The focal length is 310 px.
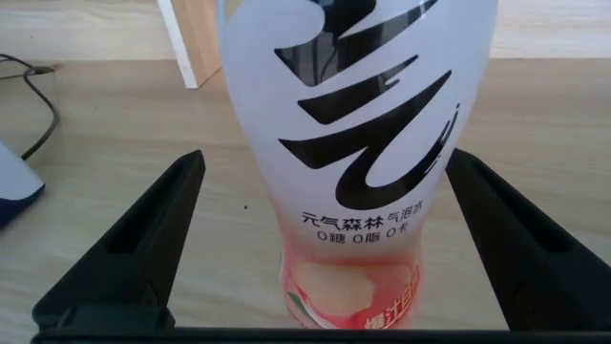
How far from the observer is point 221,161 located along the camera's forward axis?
0.284 m

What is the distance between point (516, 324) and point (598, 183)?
214mm

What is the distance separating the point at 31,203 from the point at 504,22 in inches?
20.09

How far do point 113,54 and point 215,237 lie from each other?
481 mm

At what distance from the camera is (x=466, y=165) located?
0.106 m

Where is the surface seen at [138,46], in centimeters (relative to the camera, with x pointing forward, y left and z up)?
(50.8, 26.9, 20.4)

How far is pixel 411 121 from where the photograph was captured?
6.2cm

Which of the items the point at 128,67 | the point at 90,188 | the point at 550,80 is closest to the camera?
the point at 90,188

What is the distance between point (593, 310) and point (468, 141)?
0.234m

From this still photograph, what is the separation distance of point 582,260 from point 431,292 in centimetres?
11.3

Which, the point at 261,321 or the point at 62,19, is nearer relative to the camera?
the point at 261,321

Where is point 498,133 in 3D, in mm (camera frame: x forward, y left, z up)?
(277, -174, 34)

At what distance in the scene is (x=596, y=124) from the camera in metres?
0.272

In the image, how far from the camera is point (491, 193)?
0.092m

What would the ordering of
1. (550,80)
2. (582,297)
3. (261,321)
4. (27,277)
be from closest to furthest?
1. (582,297)
2. (261,321)
3. (27,277)
4. (550,80)

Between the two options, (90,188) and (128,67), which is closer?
(90,188)

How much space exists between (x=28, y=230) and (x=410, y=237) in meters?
0.288

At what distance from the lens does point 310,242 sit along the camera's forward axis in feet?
0.308

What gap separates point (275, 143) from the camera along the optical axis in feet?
0.226

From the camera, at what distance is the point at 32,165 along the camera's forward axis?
315 mm

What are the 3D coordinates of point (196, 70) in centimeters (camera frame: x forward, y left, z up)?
(40.6, 14.0, 13.2)

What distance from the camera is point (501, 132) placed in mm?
277

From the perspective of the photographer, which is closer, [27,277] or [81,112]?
[27,277]
